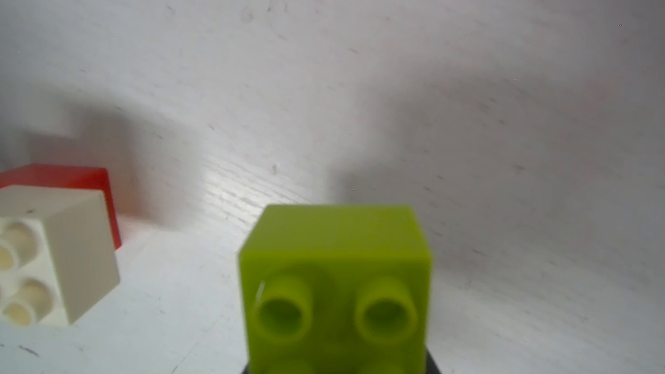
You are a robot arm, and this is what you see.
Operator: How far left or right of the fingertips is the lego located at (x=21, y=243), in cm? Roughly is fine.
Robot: left 8 cm
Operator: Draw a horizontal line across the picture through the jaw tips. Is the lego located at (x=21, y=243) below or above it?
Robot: above
